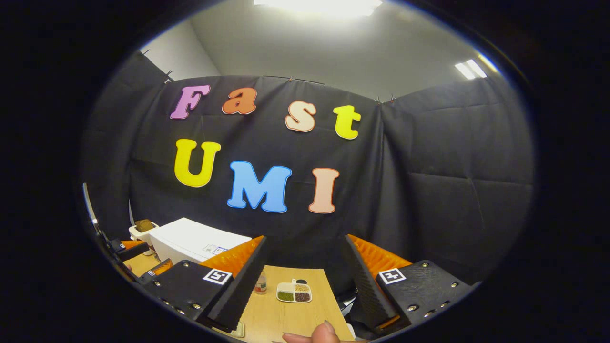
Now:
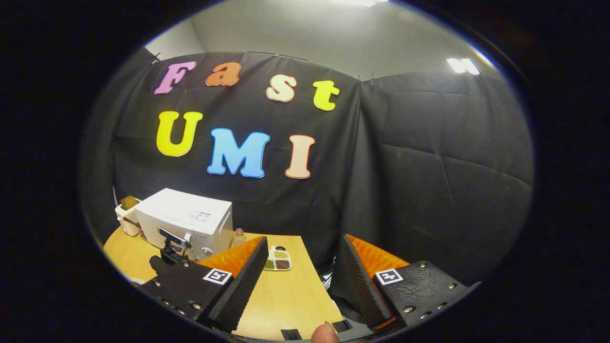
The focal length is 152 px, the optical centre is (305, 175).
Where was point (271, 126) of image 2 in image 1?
[292, 158]
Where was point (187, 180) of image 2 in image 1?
[205, 211]
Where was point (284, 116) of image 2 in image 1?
[305, 147]
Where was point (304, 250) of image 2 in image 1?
[326, 283]
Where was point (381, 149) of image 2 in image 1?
[409, 178]
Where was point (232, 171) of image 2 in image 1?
[253, 206]
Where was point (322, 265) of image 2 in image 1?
[343, 293]
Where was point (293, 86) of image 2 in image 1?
[313, 114]
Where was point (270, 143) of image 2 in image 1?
[292, 178]
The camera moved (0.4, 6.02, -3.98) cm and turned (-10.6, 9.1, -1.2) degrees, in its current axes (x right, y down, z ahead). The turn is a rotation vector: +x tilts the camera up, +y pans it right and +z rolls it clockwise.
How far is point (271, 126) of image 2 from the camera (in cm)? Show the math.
Same point in image 1: (292, 158)
Lens distortion: too large to triangulate
Depth by eye ≈ 80.4 cm
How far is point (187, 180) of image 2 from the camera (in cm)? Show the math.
Same point in image 1: (205, 211)
Lens distortion: too large to triangulate
Depth by eye ≈ 66.7 cm
